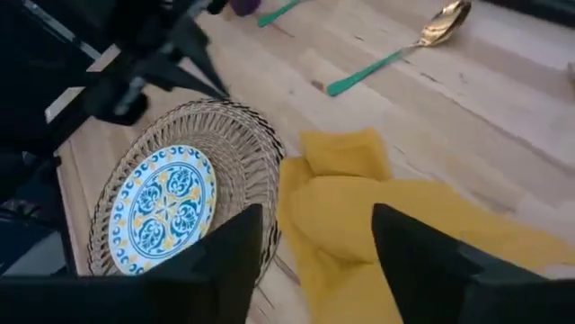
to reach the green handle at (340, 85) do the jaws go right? yes
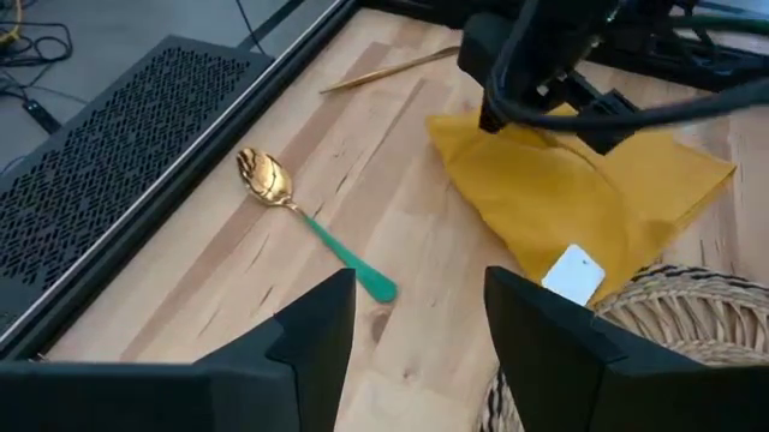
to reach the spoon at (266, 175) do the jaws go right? no
